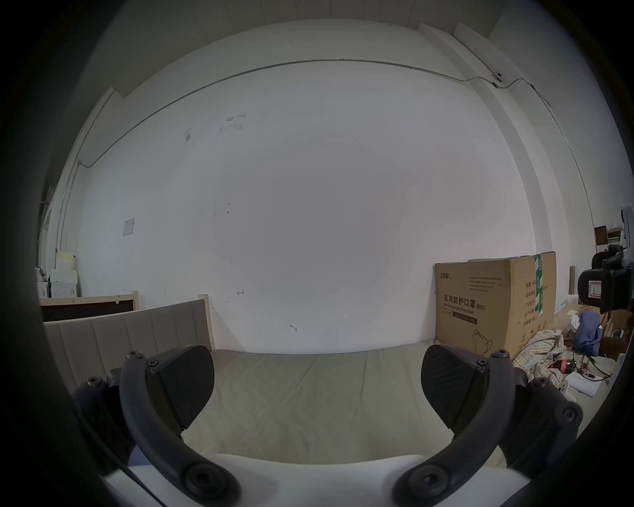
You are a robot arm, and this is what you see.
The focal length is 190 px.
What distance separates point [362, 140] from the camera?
I'd estimate 116.8 centimeters.
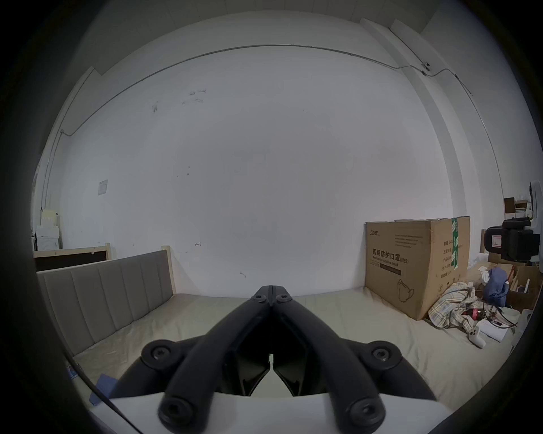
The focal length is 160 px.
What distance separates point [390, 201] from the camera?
I'd estimate 109.8 centimeters.
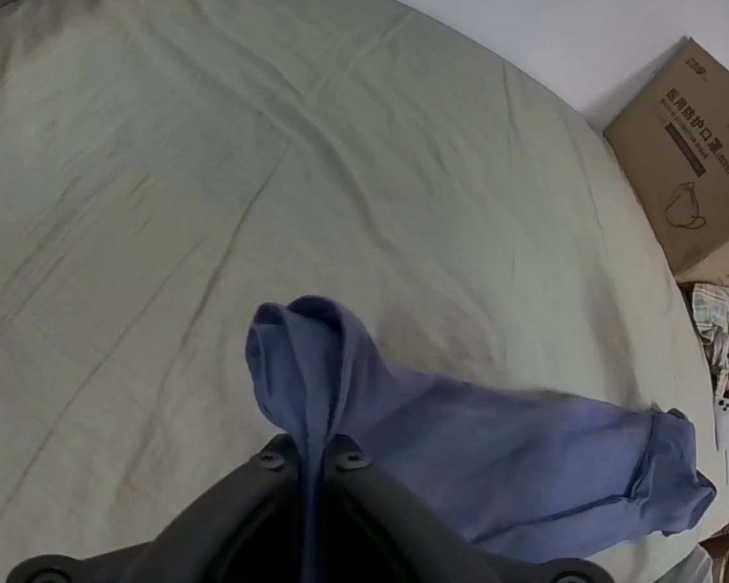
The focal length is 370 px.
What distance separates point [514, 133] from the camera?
I'd estimate 57.3 centimeters.
